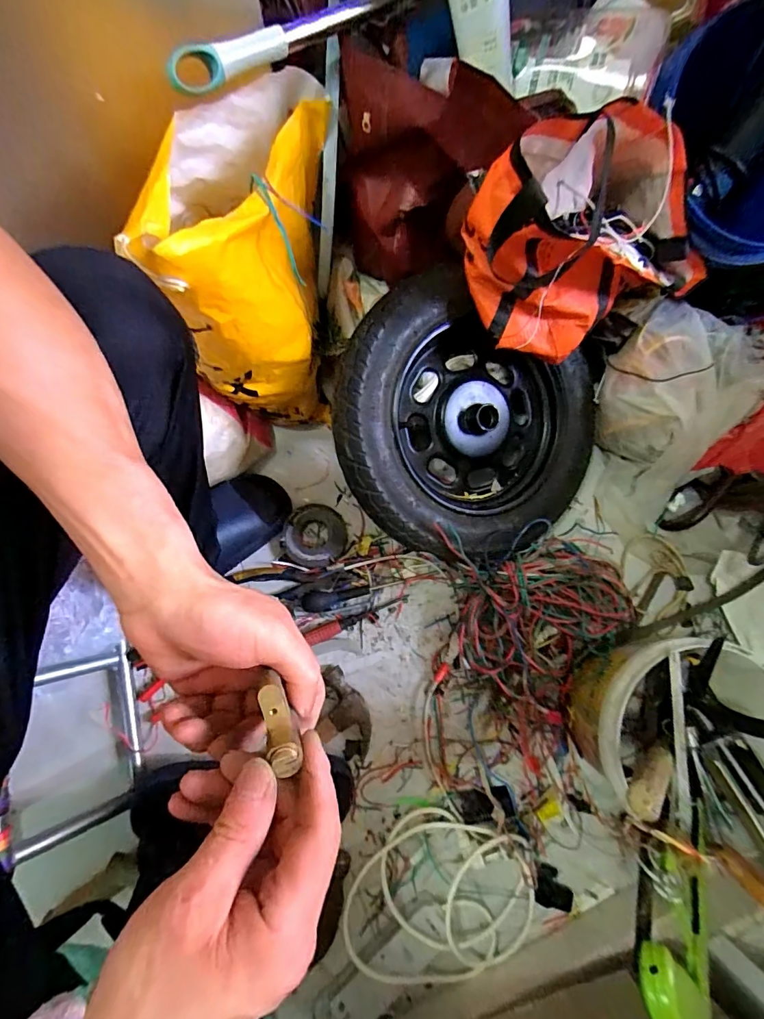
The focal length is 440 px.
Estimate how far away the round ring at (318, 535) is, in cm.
69.4
